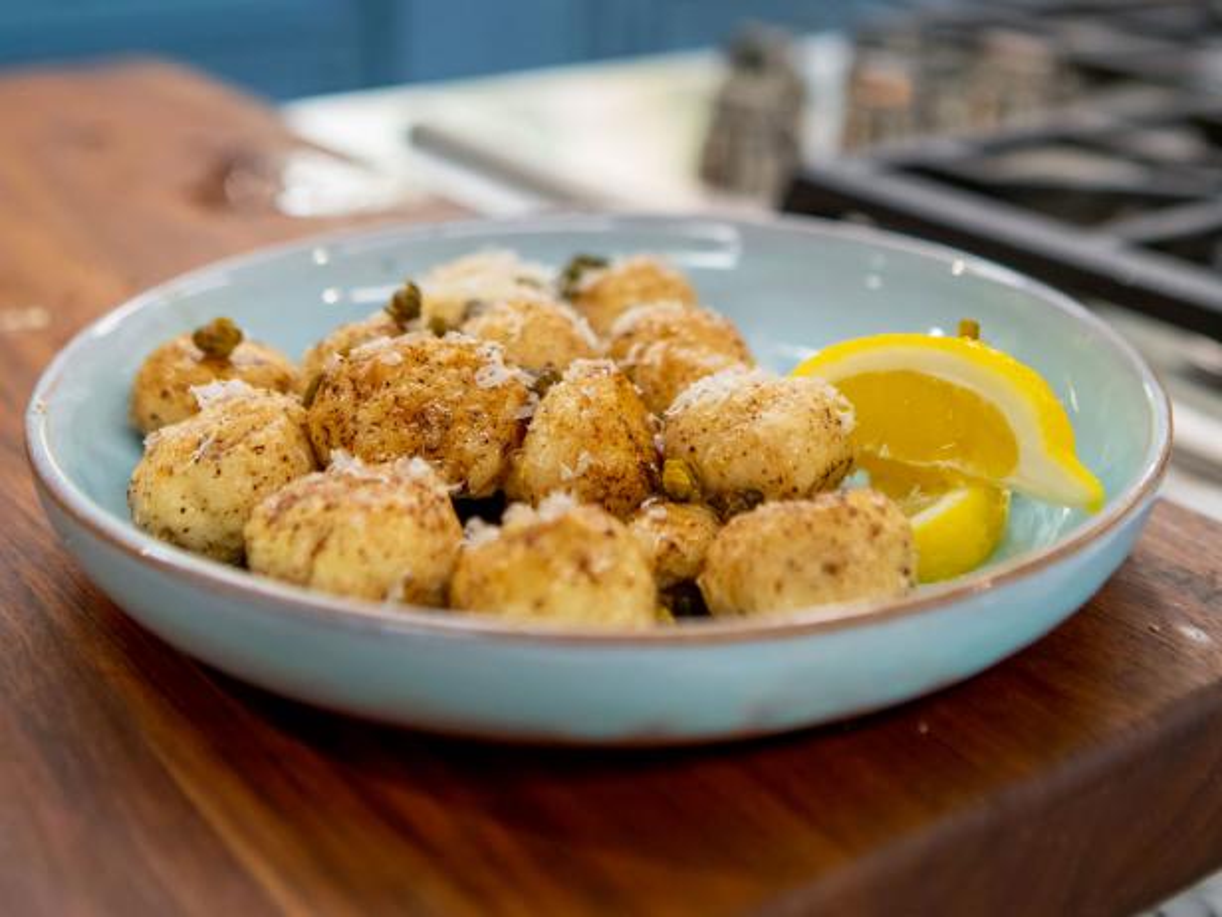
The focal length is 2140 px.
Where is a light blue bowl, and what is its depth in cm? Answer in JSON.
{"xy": [608, 669], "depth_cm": 38.7}
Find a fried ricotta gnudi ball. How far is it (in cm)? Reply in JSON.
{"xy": [425, 407], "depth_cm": 47.0}
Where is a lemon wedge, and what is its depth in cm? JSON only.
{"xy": [957, 413], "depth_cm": 48.4}
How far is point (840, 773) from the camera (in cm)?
41.7
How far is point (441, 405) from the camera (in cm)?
47.0
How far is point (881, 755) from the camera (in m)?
0.422
